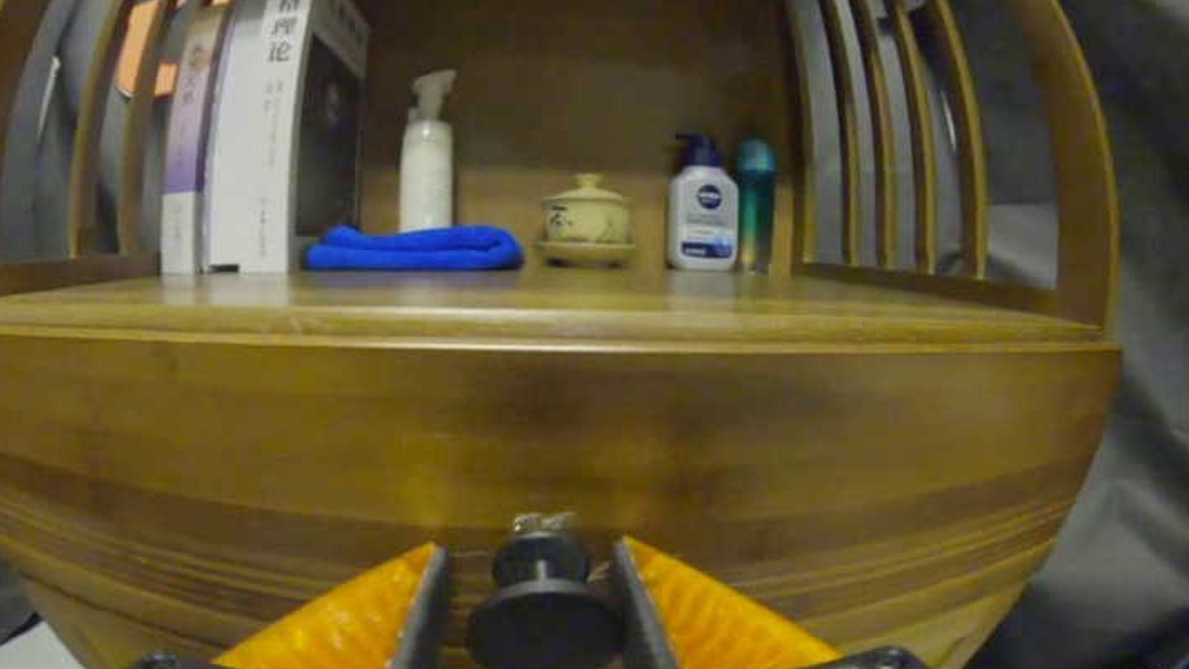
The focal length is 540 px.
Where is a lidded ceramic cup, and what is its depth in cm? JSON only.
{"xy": [587, 221], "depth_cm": 39.8}
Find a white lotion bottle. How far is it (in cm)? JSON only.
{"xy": [701, 211], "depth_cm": 43.9}
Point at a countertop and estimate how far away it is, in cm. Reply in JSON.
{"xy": [516, 306], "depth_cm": 15.8}
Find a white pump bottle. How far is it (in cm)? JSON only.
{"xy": [427, 155], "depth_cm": 41.6}
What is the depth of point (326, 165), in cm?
37.0
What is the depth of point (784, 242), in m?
0.48
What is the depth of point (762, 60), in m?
0.44
